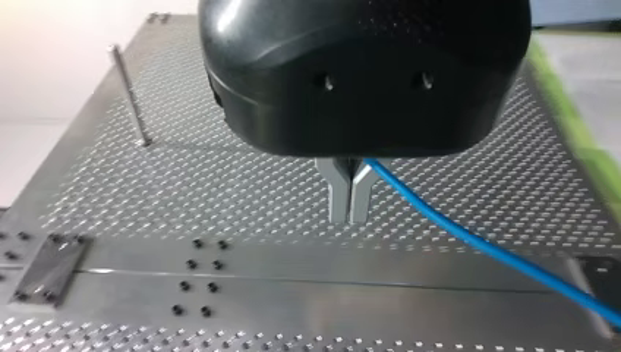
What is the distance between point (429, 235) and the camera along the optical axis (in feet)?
1.814

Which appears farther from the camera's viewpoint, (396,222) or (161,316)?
(396,222)

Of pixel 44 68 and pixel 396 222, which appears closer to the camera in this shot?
pixel 396 222

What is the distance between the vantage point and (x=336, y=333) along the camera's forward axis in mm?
455

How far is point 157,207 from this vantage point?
1.907ft

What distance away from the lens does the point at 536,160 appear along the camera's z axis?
662 millimetres

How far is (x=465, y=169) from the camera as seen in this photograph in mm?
646

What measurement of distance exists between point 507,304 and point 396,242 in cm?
13.8

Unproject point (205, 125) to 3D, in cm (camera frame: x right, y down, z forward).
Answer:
(-17.6, -10.4, 71.5)

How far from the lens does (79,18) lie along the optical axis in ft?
4.924

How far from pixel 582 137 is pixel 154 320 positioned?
0.675 metres

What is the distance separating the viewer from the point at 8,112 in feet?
5.900

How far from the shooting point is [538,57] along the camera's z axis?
90.2 cm

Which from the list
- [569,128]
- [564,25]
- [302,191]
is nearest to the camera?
[302,191]

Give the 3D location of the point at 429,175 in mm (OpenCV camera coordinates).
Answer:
(163, -21, 636)

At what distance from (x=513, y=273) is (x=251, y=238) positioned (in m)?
0.310

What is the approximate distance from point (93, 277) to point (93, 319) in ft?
0.179
